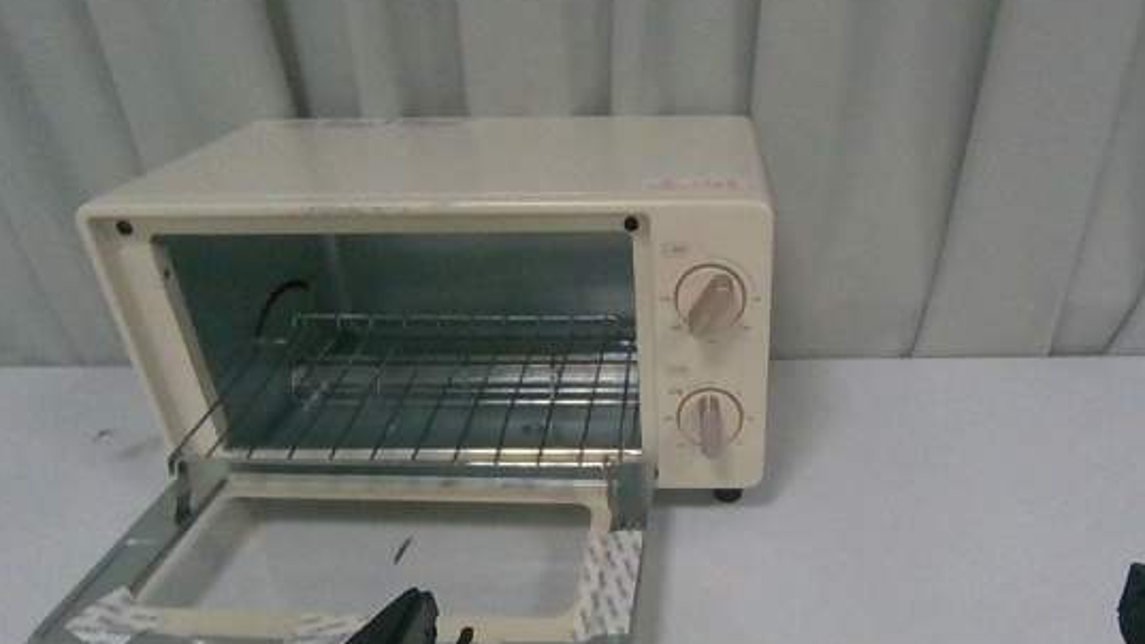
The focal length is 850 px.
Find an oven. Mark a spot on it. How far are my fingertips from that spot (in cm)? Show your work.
Where the fingertips would meet: at (744, 595), depth ≈ 10.0 cm
Oven: at (431, 346), depth ≈ 61.8 cm
Forward = object depth - fingertip depth = 61.8 - 10.0 = 51.8 cm
Right of the fingertips ≈ -18.7 cm
Down from the fingertips ≈ -6.5 cm
Straight-line distance = √(forward² + right² + down²) = √(51.8² + (-18.7)² + (-6.5)²) = 55.5 cm
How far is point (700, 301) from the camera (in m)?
0.440
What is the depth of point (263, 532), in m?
0.493
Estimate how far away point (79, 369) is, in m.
0.695
